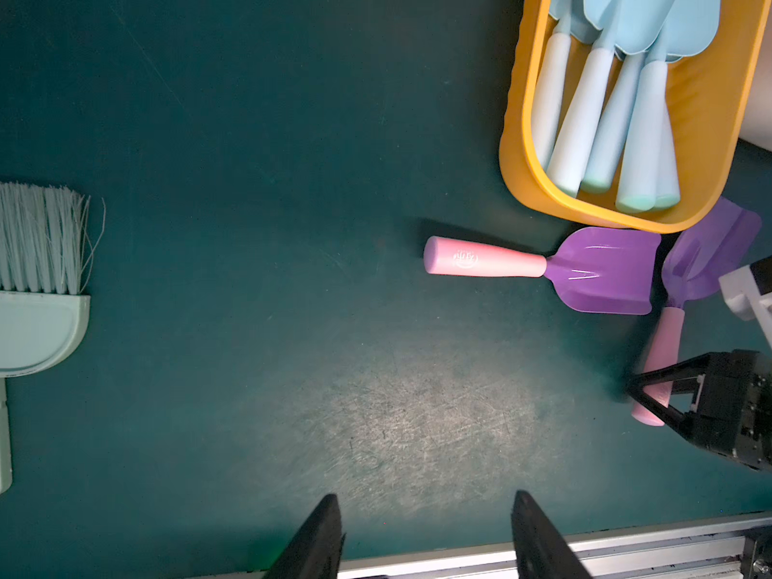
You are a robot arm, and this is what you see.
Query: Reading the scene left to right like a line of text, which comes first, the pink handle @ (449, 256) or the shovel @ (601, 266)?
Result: the pink handle
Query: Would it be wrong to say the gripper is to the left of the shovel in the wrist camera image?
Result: no
